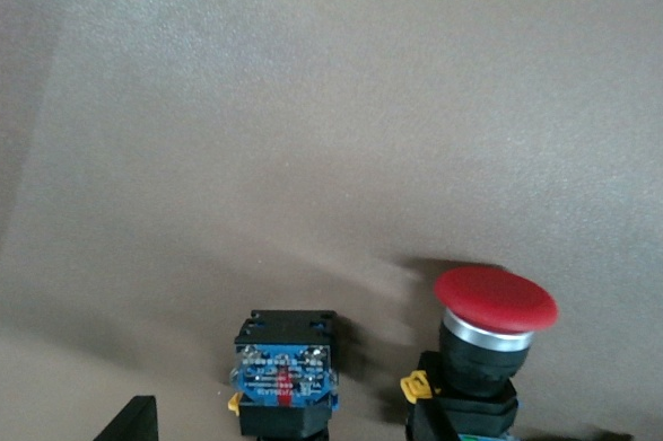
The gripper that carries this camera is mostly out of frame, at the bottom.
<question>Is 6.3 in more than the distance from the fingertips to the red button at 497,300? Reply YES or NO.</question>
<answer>YES</answer>
